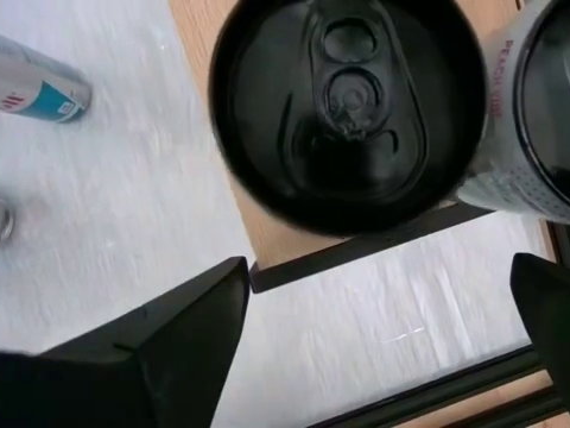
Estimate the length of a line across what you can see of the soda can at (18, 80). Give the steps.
Real size ≈ 4.8 cm
Opposite edges: (5, 111), (32, 50)
Size in pixels = √((32 − 5)² + (111 − 50)²) = 67 px
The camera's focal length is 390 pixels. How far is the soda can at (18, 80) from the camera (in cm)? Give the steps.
Distance = focal length × real size / size in pixels = 390 × 4.8 / 67 = 27.9 cm
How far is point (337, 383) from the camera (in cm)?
39.4
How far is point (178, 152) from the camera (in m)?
0.359
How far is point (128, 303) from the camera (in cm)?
36.8
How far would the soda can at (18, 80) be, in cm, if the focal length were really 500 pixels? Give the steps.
Distance = focal length × real size / size in pixels = 500 × 4.8 / 67 = 35.8 cm
